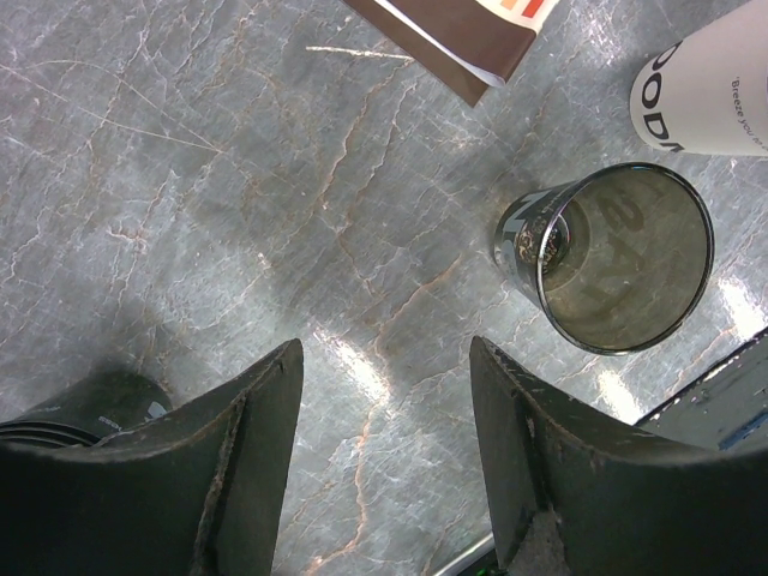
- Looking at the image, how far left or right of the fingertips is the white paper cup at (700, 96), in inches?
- 6.2 inches to the right
